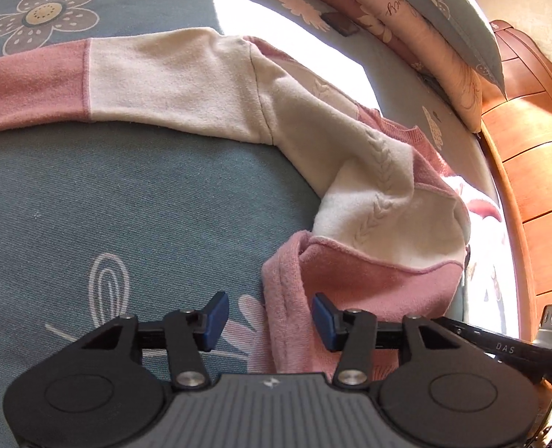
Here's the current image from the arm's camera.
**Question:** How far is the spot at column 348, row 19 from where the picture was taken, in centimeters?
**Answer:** 57.2

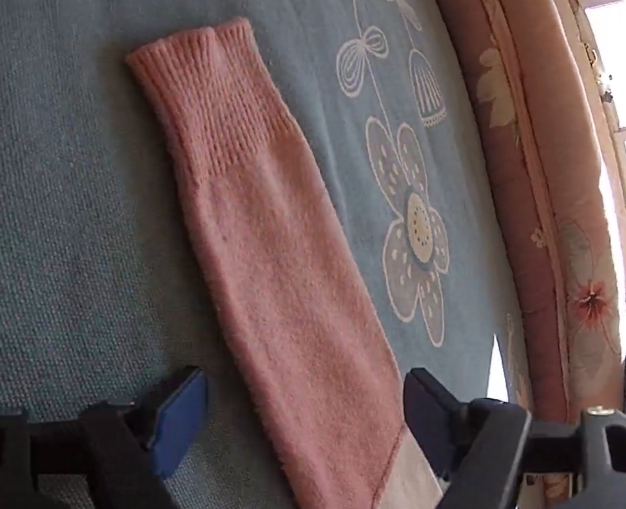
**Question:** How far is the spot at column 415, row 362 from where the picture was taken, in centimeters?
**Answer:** 32.7

